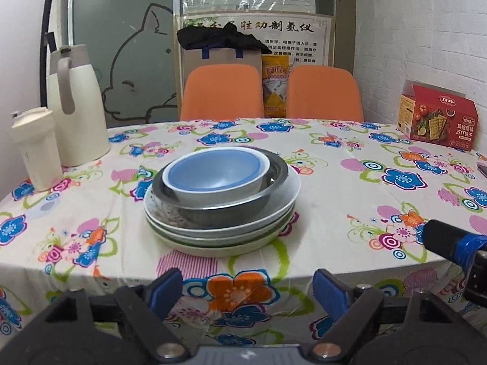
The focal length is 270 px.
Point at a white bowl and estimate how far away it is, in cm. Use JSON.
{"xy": [227, 174], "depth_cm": 31.4}
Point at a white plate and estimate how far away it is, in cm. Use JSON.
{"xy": [167, 217], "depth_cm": 25.2}
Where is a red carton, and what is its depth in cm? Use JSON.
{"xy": [434, 114], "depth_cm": 56.5}
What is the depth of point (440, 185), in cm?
39.7
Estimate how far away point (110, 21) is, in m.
1.228
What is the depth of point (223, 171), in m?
0.316
